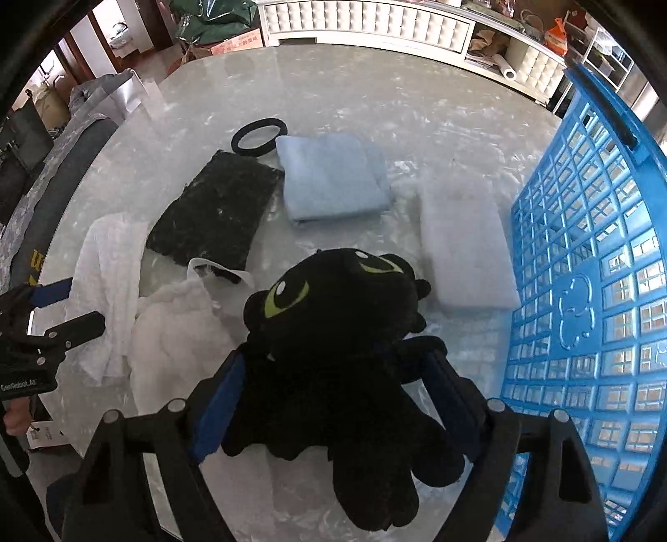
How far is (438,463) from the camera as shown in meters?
0.09

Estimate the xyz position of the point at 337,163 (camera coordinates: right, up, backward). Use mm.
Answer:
(2, 96, -186)

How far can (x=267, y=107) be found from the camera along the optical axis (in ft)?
0.72

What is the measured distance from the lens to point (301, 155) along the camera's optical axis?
18.8 cm

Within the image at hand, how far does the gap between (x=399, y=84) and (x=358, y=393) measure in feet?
1.04

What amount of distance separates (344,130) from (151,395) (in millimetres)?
262

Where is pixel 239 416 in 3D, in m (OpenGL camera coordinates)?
(-0.048, -0.066, -0.110)

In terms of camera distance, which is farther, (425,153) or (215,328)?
(425,153)

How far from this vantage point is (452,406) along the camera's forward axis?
79mm

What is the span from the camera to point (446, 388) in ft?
0.28

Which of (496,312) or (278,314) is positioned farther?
(496,312)

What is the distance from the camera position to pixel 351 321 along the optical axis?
10.1 centimetres

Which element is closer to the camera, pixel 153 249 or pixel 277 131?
pixel 153 249

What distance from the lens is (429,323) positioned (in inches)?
6.05

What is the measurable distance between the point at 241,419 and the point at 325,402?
4.6 centimetres

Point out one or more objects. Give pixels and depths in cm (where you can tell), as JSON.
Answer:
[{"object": "black plush dragon", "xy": [333, 325], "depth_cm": 10.2}, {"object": "light blue cloth", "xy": [333, 175], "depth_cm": 18.0}, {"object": "blue basket", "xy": [584, 267]}, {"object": "black ring", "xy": [259, 136]}]

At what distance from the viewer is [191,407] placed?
0.07 m

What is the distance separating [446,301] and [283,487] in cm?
15.9
